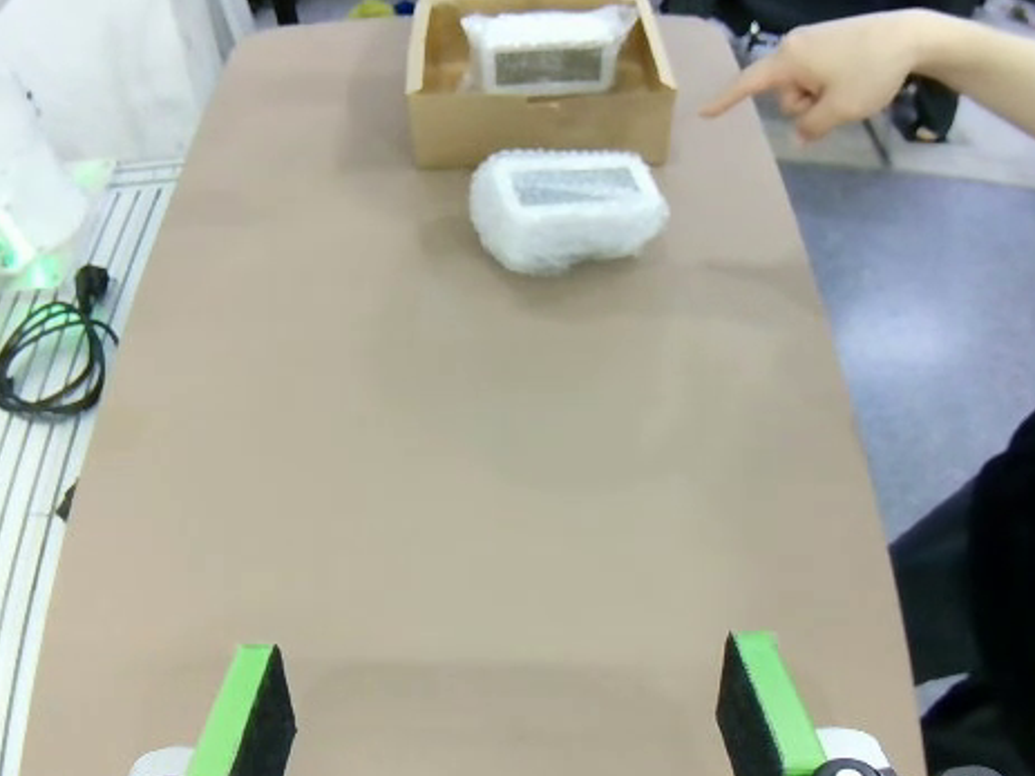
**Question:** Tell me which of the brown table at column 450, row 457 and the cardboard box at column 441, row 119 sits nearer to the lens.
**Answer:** brown table

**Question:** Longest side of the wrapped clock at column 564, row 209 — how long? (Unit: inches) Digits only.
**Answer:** 6.3

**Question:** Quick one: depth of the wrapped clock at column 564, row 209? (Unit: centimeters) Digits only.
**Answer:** 62.3

